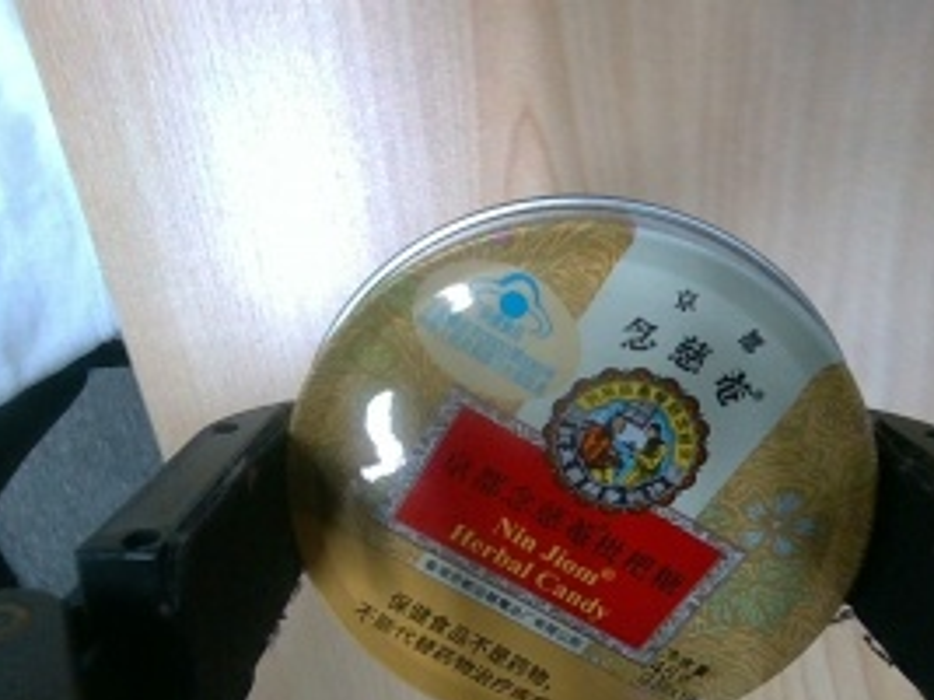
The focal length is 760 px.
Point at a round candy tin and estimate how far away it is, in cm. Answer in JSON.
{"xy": [582, 474], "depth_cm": 8.3}
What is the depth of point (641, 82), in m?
0.19
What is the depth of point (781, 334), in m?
0.08
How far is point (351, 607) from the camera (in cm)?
9.2
